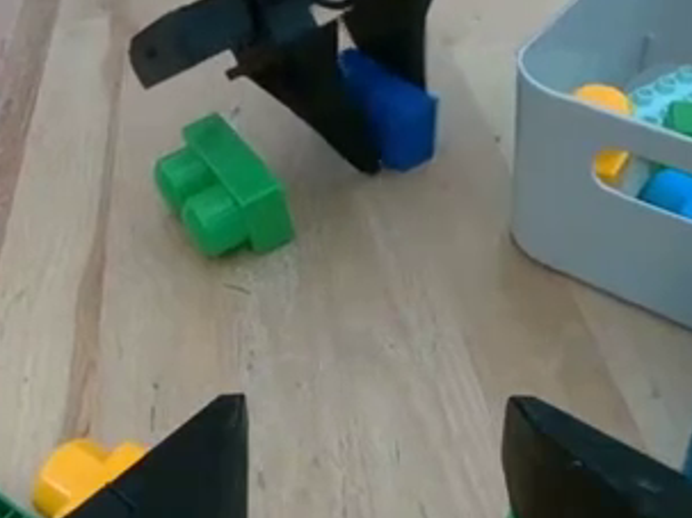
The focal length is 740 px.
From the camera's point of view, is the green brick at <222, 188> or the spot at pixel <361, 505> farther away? The green brick at <222, 188>
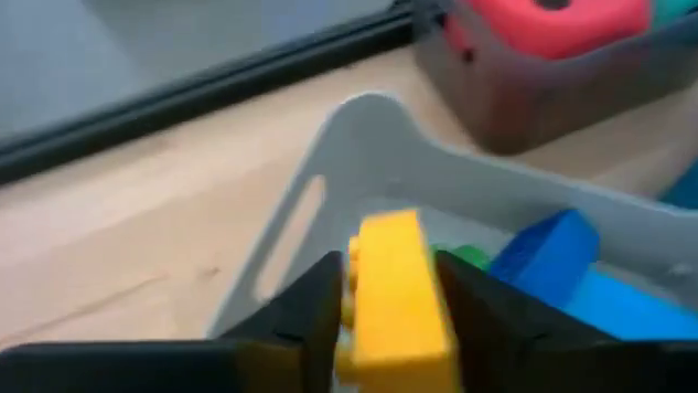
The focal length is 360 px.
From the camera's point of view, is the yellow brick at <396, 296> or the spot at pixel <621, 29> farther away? The spot at pixel <621, 29>
